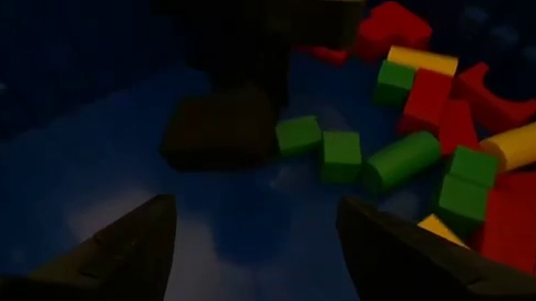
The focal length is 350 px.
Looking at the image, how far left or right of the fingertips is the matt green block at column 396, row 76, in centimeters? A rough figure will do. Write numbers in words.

fifteen centimetres to the right

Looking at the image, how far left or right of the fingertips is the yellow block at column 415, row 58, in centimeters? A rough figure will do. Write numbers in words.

seventeen centimetres to the right

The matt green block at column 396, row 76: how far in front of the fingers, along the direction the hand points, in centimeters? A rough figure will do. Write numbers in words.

twenty-three centimetres

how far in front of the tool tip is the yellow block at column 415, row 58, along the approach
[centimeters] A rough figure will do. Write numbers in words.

twenty-five centimetres

